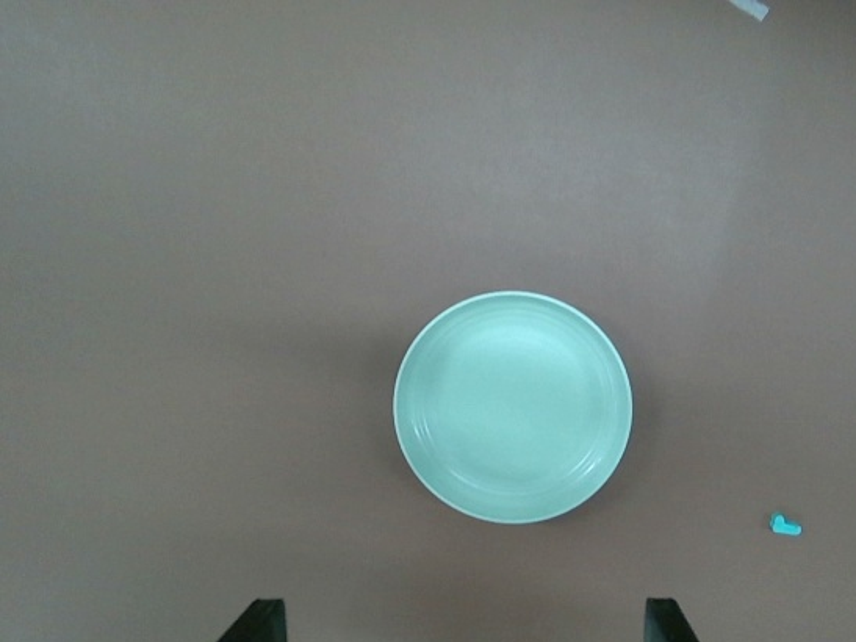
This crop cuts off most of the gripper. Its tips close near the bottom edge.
Q: Does the end effector need a leftward or rightward shift to align with the green plate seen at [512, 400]?
A: Right
Q: how far till the fingertips are even with the green plate
A: 36.0 cm
Q: My hand camera: how far up or down to the green plate from my aim?
A: 1.6 cm up
